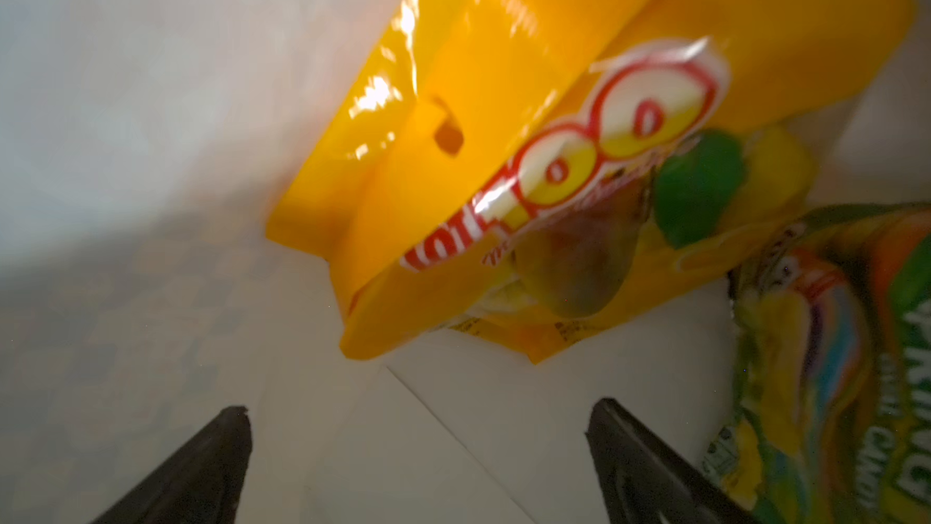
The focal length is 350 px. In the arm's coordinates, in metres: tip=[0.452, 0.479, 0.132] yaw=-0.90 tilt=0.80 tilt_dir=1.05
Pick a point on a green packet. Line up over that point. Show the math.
Green packet: pixel (828, 356)
Going straight down, the gripper lands at: (486, 369)
Gap right in the image ≈ 0.109 m
Gap up in the image ≈ 0.015 m
Image right, in the arm's axes = (cos(yaw), sin(yaw)) = (cos(-0.90), sin(-0.90)) = (0.622, -0.783)
Image up, in the arm's axes = (-sin(yaw), cos(yaw)) = (0.783, 0.622)
Move = gap right · image right + gap up · image up = 0.109 · (0.622, -0.783) + 0.015 · (0.783, 0.622) = (0.080, -0.076) m
Goal = tip + move = (0.452, 0.479) + (0.080, -0.076) = (0.532, 0.403) m
Distance to move = √(0.080² + (-0.076)²) = 0.110 m
Lined up before the move (within 0.02 m)? 0.110 ≥ 0.02, so no
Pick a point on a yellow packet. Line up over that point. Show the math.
Yellow packet: pixel (529, 166)
Going straight down, the gripper lands at: (486, 369)
Gap right in the image ≈ 0.035 m
Gap up in the image ≈ 0.052 m
Image right, in the arm's axes = (cos(yaw), sin(yaw)) = (cos(-0.90), sin(-0.90)) = (0.622, -0.783)
Image up, in the arm's axes = (-sin(yaw), cos(yaw)) = (0.783, 0.622)
Move = gap right · image right + gap up · image up = 0.035 · (0.622, -0.783) + 0.052 · (0.783, 0.622) = (0.062, 0.005) m
Goal = tip + move = (0.452, 0.479) + (0.062, 0.005) = (0.514, 0.484) m
Distance to move = √(0.062² + 0.005²) = 0.062 m
Lined up before the move (within 0.02 m)? 0.062 ≥ 0.02, so no
